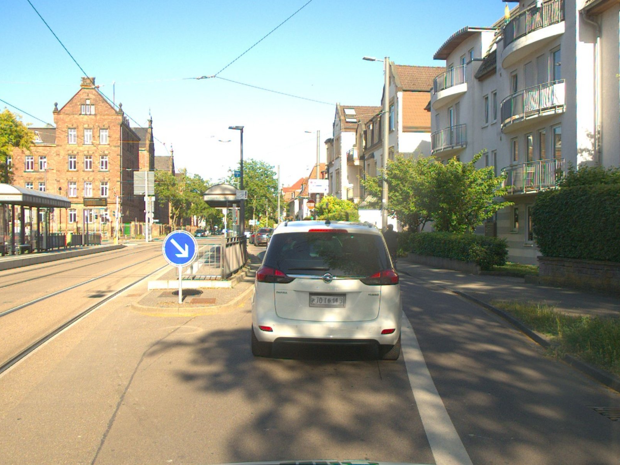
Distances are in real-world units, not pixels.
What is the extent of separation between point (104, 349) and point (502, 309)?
749cm

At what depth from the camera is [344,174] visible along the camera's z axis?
2526 inches

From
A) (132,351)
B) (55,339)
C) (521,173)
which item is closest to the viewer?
(132,351)

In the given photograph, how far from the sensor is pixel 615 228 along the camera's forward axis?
13.1 m

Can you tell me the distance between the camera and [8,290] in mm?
16100

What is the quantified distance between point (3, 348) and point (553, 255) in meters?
12.9

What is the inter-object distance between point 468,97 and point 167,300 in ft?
80.4

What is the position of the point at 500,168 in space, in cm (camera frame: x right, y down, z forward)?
(869, -278, 2870)

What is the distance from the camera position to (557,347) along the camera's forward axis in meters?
8.36

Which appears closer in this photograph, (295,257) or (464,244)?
(295,257)

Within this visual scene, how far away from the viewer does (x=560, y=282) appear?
15.6m

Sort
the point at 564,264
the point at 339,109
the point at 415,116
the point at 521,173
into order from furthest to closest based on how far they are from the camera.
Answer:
the point at 339,109, the point at 415,116, the point at 521,173, the point at 564,264

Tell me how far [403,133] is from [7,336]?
40.7m

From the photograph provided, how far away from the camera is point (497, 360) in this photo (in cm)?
771

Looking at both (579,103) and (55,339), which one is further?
(579,103)

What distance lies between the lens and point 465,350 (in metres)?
8.34

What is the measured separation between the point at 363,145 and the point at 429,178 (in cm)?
3394

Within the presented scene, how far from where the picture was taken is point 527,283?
1662cm

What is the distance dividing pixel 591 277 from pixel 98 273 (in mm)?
15514

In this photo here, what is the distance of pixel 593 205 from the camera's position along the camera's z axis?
13878 millimetres

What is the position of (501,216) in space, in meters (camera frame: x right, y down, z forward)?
(8.70, -0.69, 28.68)

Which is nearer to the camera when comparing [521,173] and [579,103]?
[579,103]

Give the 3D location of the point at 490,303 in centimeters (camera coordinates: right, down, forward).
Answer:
(370, 139, 1290)
